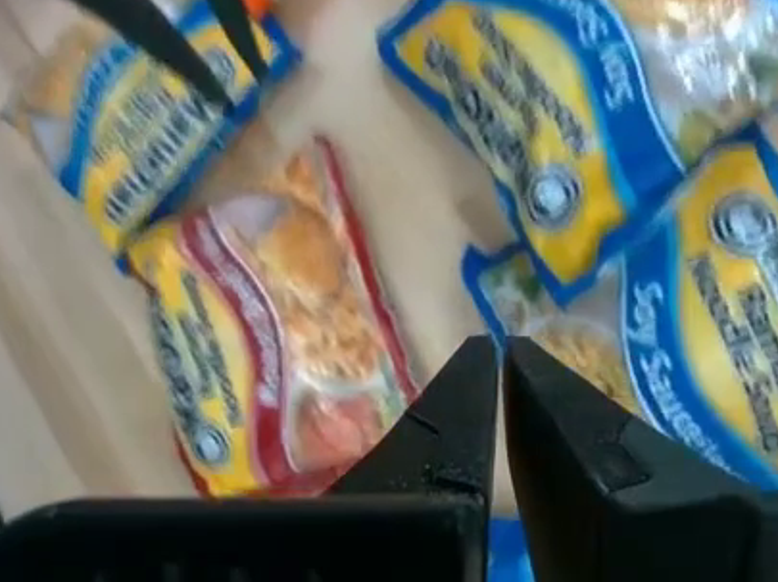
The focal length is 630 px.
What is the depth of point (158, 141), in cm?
28.2
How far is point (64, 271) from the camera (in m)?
0.341
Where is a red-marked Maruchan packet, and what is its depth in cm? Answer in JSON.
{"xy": [275, 331], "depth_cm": 25.7}
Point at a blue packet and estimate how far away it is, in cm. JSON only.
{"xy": [600, 39], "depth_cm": 19.9}
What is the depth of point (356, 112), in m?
0.277
